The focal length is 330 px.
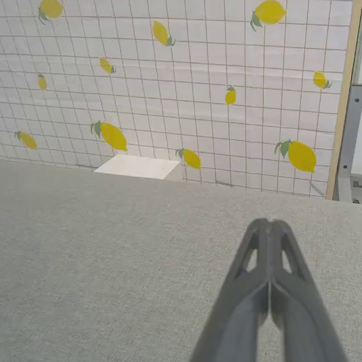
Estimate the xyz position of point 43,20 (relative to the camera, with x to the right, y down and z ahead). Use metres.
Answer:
(-0.369, -0.441, 1.039)

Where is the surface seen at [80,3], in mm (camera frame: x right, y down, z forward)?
(-253, -462, 966)

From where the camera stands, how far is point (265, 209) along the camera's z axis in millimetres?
419

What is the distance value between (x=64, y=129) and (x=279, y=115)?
707mm

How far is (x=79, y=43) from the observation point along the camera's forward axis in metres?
1.025

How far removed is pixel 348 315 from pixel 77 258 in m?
0.267

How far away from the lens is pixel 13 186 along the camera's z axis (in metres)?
0.534

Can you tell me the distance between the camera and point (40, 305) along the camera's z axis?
1.038 ft

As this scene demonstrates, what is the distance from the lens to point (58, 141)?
1242mm

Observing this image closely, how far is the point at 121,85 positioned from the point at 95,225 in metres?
0.705

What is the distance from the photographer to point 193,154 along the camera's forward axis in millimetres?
1048

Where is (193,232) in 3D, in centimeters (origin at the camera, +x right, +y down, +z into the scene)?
(1.5, 5.9, 38.6)

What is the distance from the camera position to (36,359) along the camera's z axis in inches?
10.68

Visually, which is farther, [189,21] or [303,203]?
[189,21]

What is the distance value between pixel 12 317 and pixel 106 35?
2.760ft

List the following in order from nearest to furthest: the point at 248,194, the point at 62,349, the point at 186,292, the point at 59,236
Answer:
the point at 62,349 → the point at 186,292 → the point at 59,236 → the point at 248,194

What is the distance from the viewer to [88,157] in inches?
48.22

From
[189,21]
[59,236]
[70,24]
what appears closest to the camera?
[59,236]

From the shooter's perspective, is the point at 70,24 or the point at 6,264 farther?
the point at 70,24

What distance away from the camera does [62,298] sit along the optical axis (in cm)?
31.9

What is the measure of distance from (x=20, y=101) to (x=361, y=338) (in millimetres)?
1235

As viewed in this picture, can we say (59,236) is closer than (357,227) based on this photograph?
No

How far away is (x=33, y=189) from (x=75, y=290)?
0.783ft
